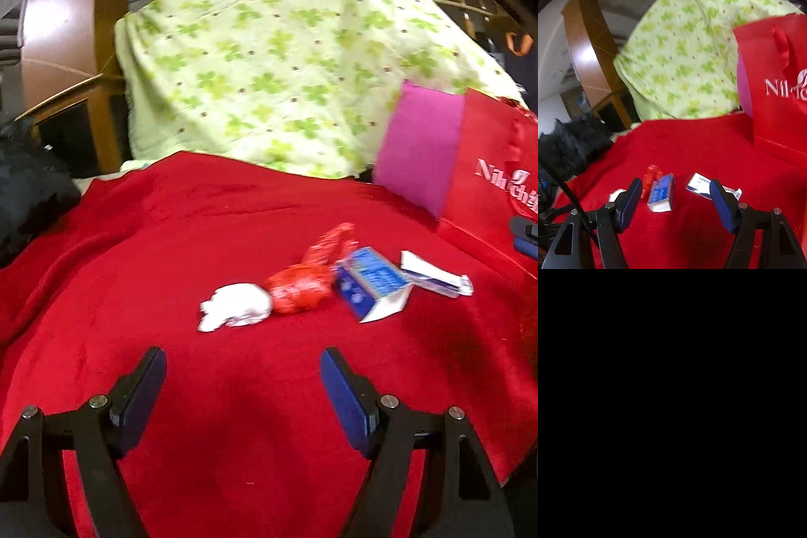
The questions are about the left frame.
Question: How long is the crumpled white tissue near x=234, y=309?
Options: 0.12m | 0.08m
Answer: 0.08m

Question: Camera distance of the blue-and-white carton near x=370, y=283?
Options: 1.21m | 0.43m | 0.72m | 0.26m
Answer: 0.26m

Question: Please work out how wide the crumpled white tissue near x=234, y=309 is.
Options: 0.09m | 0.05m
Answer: 0.05m

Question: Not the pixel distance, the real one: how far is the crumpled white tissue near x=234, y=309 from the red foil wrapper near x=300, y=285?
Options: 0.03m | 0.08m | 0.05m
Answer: 0.08m

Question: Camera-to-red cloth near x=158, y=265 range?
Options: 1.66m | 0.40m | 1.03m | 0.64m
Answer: 0.40m

